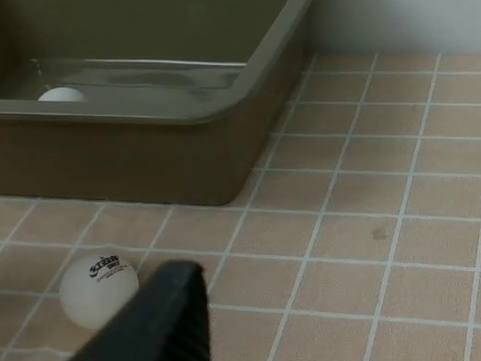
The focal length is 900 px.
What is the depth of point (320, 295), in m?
0.483
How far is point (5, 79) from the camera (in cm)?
72.9
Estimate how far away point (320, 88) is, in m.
0.663
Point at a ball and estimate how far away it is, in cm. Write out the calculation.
Position in the image: (97, 283)
Edges: (66, 315), (121, 261)
Span in the image = √((121 - 66)² + (315 - 261)²) = 77 px
True span ≈ 3.8 cm
Distance = focal length · true span / span in the image = 900 · 3.8 / 77 = 44.4 cm
